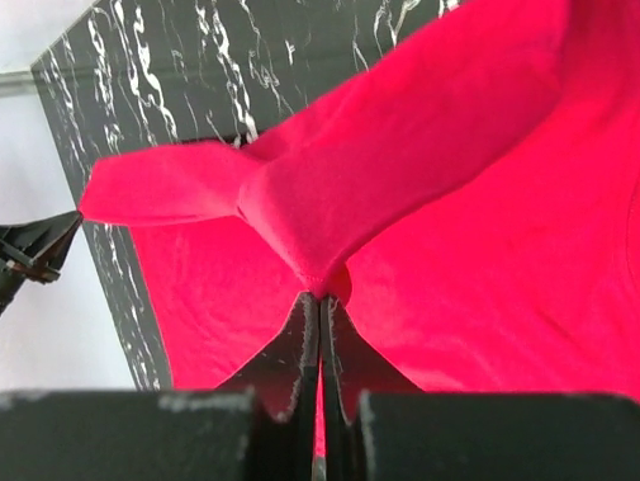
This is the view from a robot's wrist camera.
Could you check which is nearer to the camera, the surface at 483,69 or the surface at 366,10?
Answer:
Weighing the surface at 483,69 against the surface at 366,10 for camera distance, the nearer is the surface at 483,69.
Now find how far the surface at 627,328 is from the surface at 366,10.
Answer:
The surface at 366,10 and the surface at 627,328 are 23.4 cm apart.
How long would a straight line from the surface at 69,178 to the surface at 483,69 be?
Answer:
The surface at 69,178 and the surface at 483,69 sit about 73.8 cm from each other.
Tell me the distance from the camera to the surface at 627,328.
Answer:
The depth of the surface at 627,328 is 24.8 cm.
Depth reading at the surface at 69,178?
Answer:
Looking through the camera, the surface at 69,178 is about 80.1 cm away.
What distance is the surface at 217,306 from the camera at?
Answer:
The distance from the camera to the surface at 217,306 is 57.0 cm.
